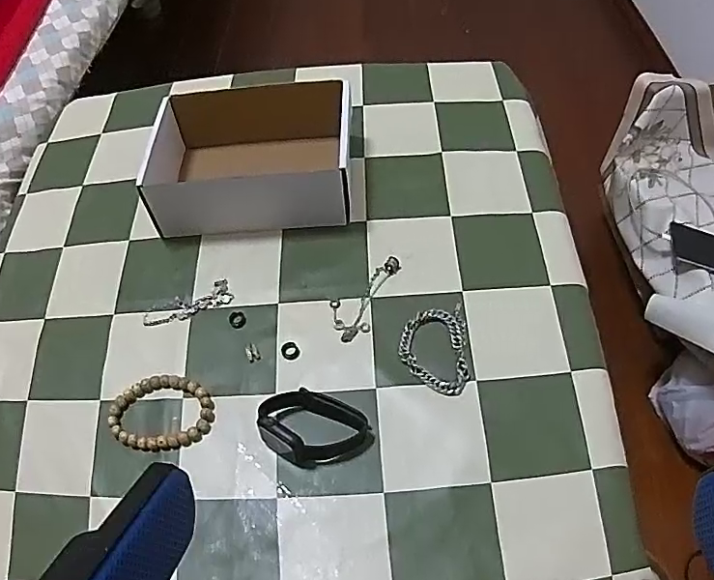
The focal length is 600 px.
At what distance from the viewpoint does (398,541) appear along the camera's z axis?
1.267 ft

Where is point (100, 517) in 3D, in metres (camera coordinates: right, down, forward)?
(-0.201, 0.170, 0.404)

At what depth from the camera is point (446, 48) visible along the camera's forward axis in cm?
141.4

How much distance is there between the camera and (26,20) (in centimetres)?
75.7

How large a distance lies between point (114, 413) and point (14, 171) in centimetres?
39.5

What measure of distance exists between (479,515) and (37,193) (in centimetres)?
55.7

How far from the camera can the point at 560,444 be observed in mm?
414

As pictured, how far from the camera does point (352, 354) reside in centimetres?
46.8

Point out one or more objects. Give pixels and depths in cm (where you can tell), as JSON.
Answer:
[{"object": "thin necklace", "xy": [364, 304]}, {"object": "bead bracelet", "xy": [161, 411]}, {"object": "open box", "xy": [256, 169]}, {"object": "table", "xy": [546, 222], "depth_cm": 52.8}, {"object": "silver chain bracelet", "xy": [437, 353]}, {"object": "black band", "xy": [314, 430]}]

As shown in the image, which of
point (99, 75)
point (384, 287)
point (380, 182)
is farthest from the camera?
point (99, 75)

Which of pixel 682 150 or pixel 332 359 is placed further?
pixel 682 150

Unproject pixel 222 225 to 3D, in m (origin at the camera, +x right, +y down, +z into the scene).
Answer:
(-0.123, -0.058, 0.532)

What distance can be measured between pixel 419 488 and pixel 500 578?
87 mm

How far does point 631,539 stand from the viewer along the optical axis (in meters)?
0.370

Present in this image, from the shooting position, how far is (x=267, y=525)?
39.8 centimetres

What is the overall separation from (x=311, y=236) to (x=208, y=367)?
15.0cm

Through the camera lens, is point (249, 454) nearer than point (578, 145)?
Yes

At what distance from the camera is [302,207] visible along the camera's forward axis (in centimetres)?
51.6
